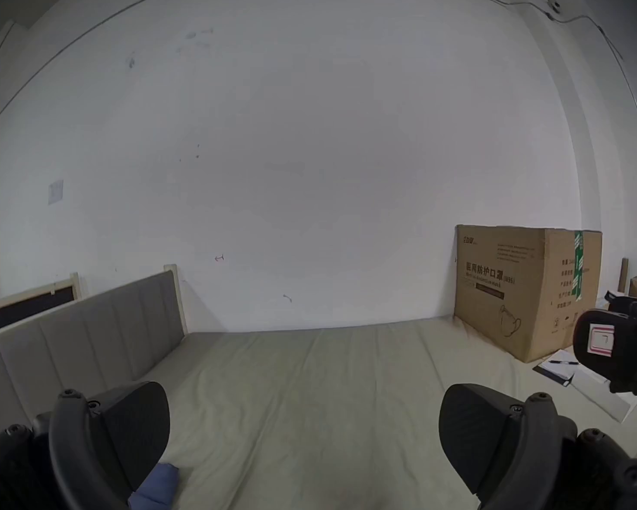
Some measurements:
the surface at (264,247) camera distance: 117.1 cm
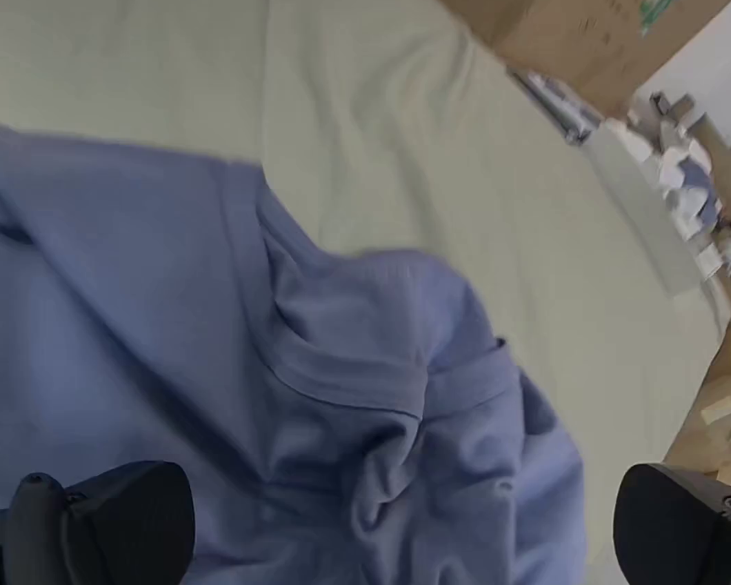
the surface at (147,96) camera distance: 19.6 cm
